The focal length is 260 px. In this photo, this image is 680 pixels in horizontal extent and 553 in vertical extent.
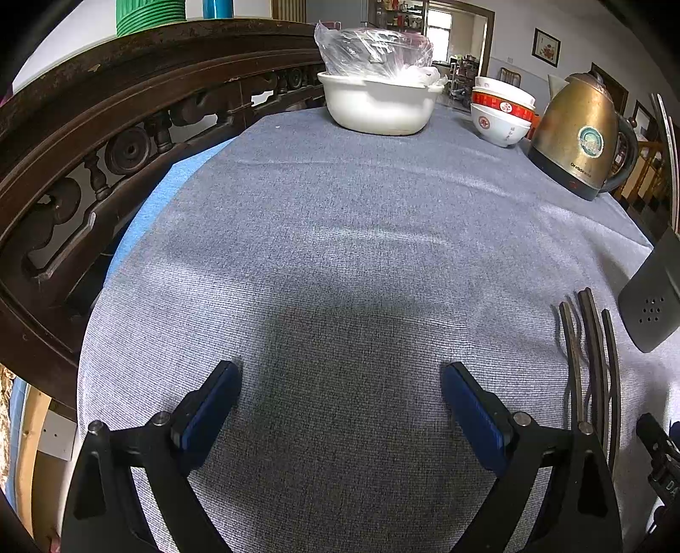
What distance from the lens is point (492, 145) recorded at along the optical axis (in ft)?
1.105

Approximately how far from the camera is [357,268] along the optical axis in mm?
156

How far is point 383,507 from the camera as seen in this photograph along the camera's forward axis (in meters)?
0.079

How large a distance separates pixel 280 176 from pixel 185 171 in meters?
0.123

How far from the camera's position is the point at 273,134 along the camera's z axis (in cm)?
30.4

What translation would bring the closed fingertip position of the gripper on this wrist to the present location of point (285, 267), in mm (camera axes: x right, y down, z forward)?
(-32, -49, 25)

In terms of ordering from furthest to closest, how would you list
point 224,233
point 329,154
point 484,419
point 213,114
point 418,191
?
1. point 213,114
2. point 329,154
3. point 418,191
4. point 224,233
5. point 484,419

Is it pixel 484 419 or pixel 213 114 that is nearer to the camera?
pixel 484 419

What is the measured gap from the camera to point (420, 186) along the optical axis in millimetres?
220

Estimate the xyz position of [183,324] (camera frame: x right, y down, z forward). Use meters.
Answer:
(-0.088, 0.019, 0.129)

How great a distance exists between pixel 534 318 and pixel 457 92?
5017 mm

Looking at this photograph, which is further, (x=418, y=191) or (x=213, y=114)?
(x=213, y=114)

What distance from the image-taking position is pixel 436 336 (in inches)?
5.03

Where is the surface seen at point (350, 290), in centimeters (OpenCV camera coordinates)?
(0.6, -0.1, 14.5)

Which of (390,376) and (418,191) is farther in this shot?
(418,191)

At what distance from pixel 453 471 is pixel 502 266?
0.457ft

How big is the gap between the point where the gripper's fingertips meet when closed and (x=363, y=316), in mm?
26

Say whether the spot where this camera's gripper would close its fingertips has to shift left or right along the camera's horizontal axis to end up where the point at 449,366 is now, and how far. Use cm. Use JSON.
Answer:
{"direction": "right", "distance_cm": 4.9}

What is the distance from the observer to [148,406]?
0.099 meters

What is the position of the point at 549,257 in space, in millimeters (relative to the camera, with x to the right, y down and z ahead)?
(182, -30, 170)

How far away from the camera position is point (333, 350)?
0.124 meters

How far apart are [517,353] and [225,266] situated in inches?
7.21

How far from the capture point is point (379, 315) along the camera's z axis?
0.445 feet

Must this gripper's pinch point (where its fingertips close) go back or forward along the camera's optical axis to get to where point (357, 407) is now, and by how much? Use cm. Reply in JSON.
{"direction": "back", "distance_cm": 2.3}

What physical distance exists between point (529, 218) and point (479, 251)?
0.341ft

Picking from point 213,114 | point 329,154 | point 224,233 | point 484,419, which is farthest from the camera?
point 213,114

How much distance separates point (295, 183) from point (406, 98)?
0.623 ft
